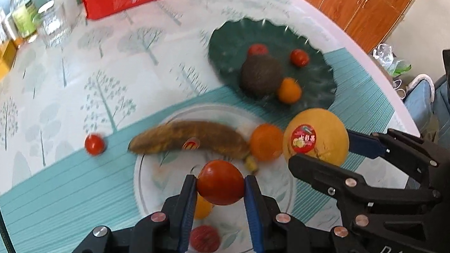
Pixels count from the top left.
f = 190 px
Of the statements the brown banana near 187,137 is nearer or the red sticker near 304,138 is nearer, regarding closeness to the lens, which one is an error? the brown banana is nearer
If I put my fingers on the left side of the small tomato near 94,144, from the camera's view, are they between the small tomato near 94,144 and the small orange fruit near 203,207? no
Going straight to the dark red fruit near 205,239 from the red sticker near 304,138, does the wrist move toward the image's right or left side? left
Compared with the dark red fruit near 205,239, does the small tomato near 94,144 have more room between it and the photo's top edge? no
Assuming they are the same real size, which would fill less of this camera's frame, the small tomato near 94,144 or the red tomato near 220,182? the small tomato
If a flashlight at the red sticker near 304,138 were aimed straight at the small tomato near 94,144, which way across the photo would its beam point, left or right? left
